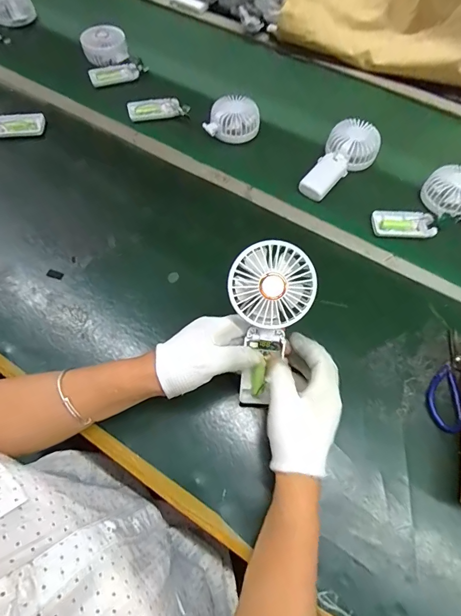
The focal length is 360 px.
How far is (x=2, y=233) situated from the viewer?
54.0cm

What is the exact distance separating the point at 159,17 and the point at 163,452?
38.96 inches

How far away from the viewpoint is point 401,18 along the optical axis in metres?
0.738

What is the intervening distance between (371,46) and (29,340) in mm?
846

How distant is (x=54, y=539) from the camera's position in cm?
25.4

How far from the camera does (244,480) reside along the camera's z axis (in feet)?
1.303

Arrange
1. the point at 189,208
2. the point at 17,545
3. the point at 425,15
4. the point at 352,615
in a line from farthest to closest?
the point at 425,15
the point at 189,208
the point at 352,615
the point at 17,545

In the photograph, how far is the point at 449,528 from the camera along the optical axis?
1.250 ft

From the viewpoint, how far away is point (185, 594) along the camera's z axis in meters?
0.388

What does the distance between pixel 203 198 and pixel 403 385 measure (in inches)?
15.09

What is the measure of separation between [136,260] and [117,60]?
0.481 m

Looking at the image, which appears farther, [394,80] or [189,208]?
[394,80]

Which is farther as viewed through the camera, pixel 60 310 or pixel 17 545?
pixel 60 310

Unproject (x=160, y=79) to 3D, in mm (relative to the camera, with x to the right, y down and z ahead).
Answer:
(-145, -469, 745)

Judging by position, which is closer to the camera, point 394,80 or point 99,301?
point 99,301

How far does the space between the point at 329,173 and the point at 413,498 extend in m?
0.476

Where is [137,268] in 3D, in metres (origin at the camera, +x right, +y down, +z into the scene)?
(-0.133, -0.057, 0.517)

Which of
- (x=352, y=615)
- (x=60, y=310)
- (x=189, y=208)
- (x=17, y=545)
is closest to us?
(x=17, y=545)

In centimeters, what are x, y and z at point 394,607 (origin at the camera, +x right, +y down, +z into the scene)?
(15.9, 28.9, 34.9)

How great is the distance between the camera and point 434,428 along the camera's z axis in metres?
0.423

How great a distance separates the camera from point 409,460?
1.334ft

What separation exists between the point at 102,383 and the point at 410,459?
0.350m

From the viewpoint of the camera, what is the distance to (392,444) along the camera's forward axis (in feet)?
1.363
